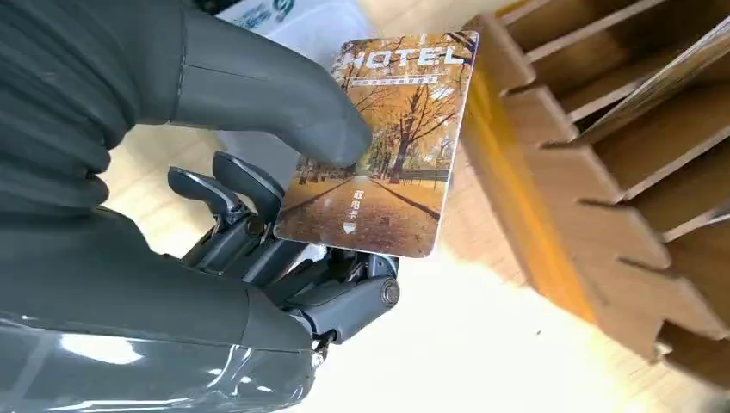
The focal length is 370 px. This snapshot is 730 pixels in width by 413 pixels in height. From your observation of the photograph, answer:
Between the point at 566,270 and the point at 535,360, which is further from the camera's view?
the point at 535,360

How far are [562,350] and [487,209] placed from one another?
0.150 meters

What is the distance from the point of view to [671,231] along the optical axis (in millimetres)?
141

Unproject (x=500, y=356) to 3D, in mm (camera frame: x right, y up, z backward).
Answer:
(111, -122, -306)

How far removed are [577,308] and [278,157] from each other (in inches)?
8.54

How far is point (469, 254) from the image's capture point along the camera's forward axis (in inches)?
11.21

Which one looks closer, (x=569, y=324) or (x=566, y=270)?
(x=566, y=270)

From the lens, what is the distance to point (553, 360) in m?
0.320

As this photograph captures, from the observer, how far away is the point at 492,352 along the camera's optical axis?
0.304m

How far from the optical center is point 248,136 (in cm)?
23.9

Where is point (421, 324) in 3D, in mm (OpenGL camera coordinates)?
(42, -88, -284)

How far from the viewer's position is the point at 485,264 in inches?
11.44

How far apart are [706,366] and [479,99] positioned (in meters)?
0.155

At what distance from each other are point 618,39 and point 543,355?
248mm

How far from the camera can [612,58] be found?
227 millimetres

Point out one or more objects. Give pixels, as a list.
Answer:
- sensor (293, 21)
- card (387, 146)

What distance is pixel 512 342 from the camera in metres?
0.308
